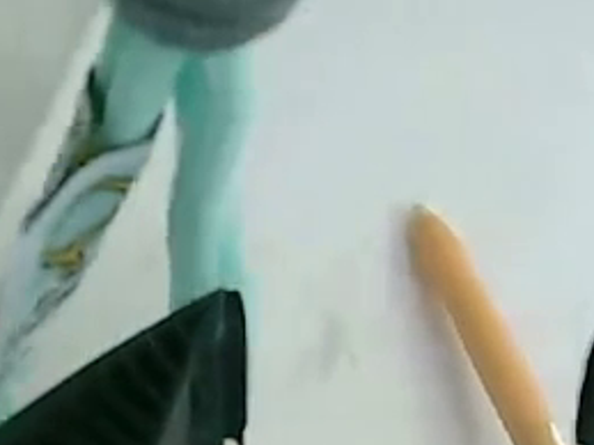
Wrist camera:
| the yellow pencil near (501, 381) distance to camera | 239 mm. |
| 3D distance between the spot at (503, 97) and the yellow pencil near (501, 381) | 93 mm. |
| farthest of the spot at (324, 287) and the spot at (485, 141) | The spot at (485, 141). |
| range to the spot at (567, 81) | 308 mm. |
